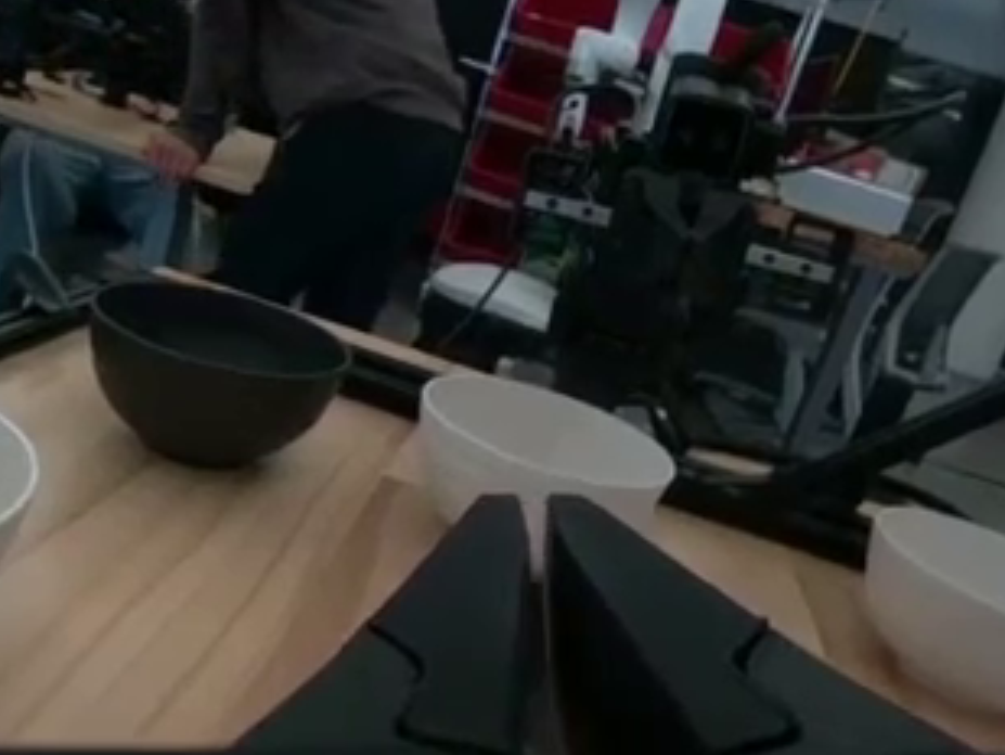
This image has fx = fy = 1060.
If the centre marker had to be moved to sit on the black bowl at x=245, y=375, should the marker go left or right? Left.
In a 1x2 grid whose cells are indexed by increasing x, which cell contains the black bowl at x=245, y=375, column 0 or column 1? Column 0.
